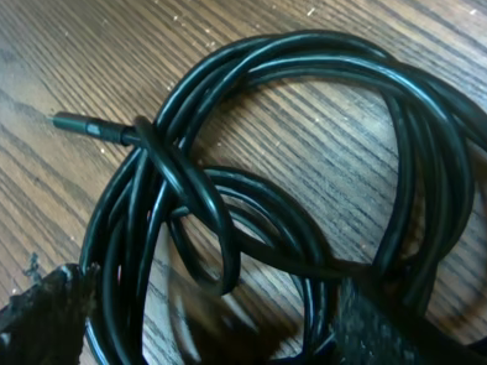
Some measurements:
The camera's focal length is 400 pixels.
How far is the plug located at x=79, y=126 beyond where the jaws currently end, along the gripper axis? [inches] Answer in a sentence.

The forward offset of the plug located at x=79, y=126 from the gripper's fingertips along the gripper's pointing direction is 3.8 inches.

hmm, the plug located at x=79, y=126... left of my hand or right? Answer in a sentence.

With respect to the fingers, the plug located at x=79, y=126 is located on the left.

